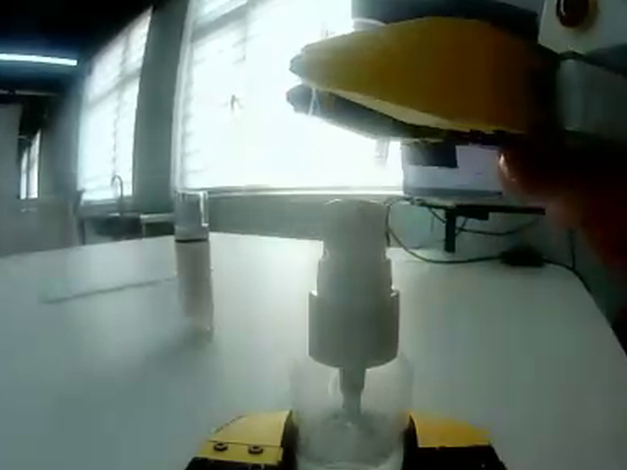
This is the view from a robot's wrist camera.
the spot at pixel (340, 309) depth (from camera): 7.9 cm
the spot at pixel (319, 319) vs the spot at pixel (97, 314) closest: the spot at pixel (319, 319)
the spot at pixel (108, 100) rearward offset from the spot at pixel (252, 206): 120.3 cm
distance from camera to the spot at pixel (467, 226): 104.9 cm
